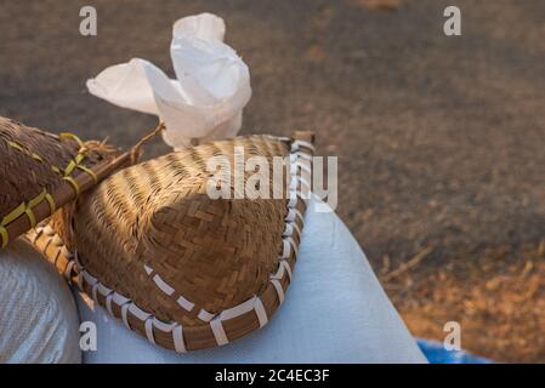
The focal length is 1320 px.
the knotted plastic bag at (192,86) width, estimated: 0.20 m
the woven bamboo winnowing fan at (187,244)_width: 0.27 m
front-most of the knotted plastic bag at (192,86), the woven bamboo winnowing fan at (187,244): the woven bamboo winnowing fan
